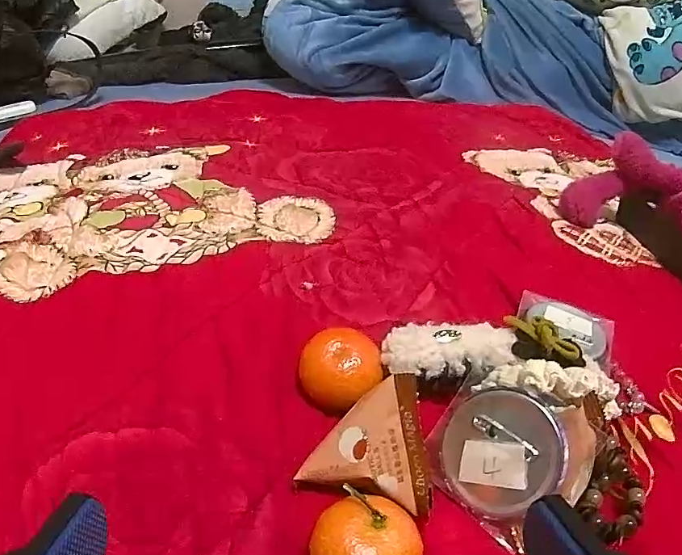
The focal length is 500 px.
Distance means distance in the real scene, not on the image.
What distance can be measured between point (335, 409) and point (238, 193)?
0.848 ft

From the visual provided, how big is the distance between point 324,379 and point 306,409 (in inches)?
0.71

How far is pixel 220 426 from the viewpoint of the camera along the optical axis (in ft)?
0.67

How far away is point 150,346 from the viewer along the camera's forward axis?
240 mm

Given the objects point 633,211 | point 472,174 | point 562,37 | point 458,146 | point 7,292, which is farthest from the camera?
point 562,37

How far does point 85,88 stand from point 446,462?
3.039 feet

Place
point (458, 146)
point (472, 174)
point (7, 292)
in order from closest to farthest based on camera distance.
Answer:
point (7, 292) < point (472, 174) < point (458, 146)

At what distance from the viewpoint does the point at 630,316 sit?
12.40 inches

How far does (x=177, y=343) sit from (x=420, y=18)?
33.65 inches

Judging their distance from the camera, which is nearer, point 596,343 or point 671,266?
point 596,343

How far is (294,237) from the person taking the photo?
0.36 m

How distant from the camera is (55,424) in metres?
0.19

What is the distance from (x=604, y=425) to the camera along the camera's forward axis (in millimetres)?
184

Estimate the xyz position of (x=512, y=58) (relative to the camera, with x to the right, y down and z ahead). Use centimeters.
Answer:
(33.9, -44.1, 87.1)

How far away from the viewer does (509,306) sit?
310mm

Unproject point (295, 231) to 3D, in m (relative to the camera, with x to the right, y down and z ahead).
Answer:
(-0.033, -0.035, 0.368)

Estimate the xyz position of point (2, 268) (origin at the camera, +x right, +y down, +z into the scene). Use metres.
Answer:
(-0.228, -0.014, 0.279)

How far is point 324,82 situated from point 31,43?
1.838ft

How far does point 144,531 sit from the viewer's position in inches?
6.11

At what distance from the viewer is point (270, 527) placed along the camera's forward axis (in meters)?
0.17

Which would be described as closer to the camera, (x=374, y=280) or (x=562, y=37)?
(x=374, y=280)

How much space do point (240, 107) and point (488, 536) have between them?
2.024 ft

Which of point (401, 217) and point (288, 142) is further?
point (288, 142)
